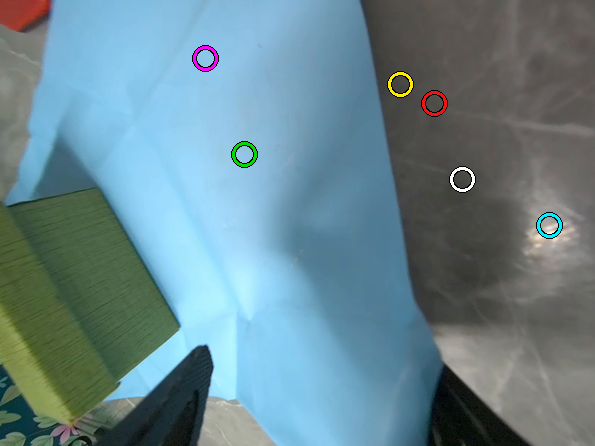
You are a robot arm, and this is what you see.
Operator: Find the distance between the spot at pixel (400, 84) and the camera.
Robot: 0.082 m, roughly.
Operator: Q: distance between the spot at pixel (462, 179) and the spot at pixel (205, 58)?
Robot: Around 0.110 m, point to point.
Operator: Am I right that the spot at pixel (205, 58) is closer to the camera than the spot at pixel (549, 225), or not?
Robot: no
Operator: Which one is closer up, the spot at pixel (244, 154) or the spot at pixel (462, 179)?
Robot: That's the spot at pixel (462, 179).
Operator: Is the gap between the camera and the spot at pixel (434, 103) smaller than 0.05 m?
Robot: no
